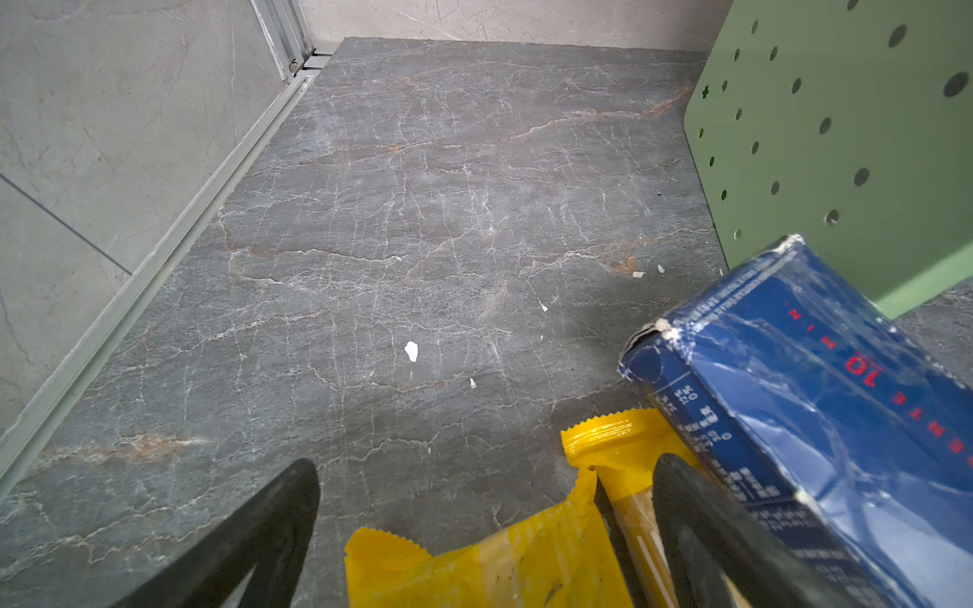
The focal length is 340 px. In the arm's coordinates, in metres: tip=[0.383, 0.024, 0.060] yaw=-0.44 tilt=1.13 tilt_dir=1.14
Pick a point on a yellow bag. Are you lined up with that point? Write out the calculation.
Yellow bag: pixel (545, 562)
Where the gripper would land if it went straight down: (484, 509)
Offset right in the picture ≈ 0.018 m
Offset up in the picture ≈ -0.016 m
Picture right, in the arm's axes = (cos(yaw), sin(yaw)) = (cos(-0.44), sin(-0.44)) = (0.905, -0.426)
Picture up, in the arm's axes = (-sin(yaw), cos(yaw)) = (0.426, 0.905)
Move = offset right × picture right + offset up × picture up = 0.018 × (0.905, -0.426) + (-0.016) × (0.426, 0.905) = (0.009, -0.022) m
Goal = tip + move = (0.383, 0.024) + (0.009, -0.022) = (0.392, 0.002) m
Length of the move = √(0.009² + (-0.022)²) = 0.024 m
Lined up (within 0.02 m)? 0.024 ≥ 0.02, so no
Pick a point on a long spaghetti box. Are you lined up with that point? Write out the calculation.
Long spaghetti box: pixel (819, 412)
Where the gripper would land if it went straight down: (484, 509)
Offset right in the picture ≈ 0.083 m
Offset up in the picture ≈ 0.011 m
Picture right, in the arm's axes = (cos(yaw), sin(yaw)) = (cos(-0.44), sin(-0.44)) = (0.905, -0.426)
Picture up, in the arm's axes = (-sin(yaw), cos(yaw)) = (0.426, 0.905)
Move = offset right × picture right + offset up × picture up = 0.083 × (0.905, -0.426) + 0.011 × (0.426, 0.905) = (0.080, -0.025) m
Goal = tip + move = (0.383, 0.024) + (0.080, -0.025) = (0.463, -0.001) m
Length of the move = √(0.080² + (-0.025)²) = 0.084 m
Lined up (within 0.02 m)? 0.084 ≥ 0.02, so no
